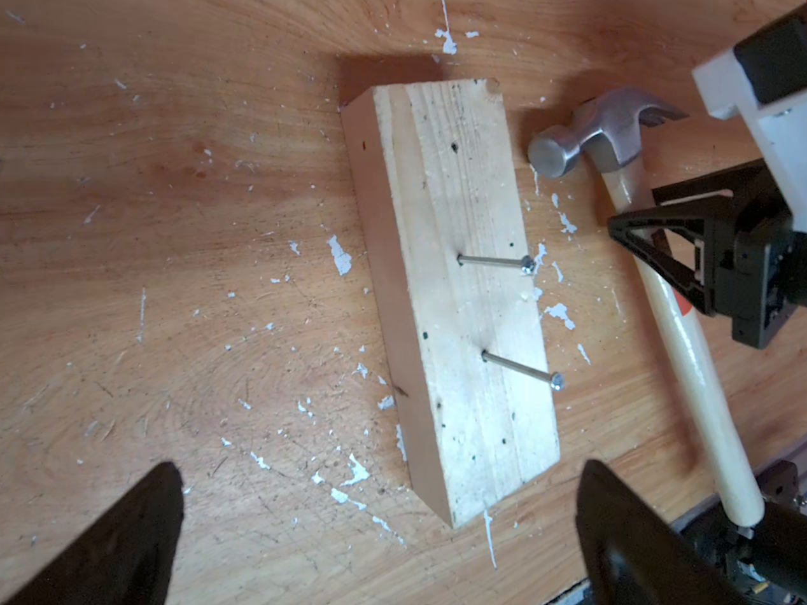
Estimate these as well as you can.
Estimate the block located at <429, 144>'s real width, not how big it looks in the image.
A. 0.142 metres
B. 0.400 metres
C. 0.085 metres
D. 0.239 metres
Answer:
C
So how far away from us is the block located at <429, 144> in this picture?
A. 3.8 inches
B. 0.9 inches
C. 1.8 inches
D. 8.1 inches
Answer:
D
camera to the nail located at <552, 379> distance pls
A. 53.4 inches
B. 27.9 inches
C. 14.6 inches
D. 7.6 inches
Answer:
D
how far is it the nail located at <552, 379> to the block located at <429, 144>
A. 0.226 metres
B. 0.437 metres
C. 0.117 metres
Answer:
C
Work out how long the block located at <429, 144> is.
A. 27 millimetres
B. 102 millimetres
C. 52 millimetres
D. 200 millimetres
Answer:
D
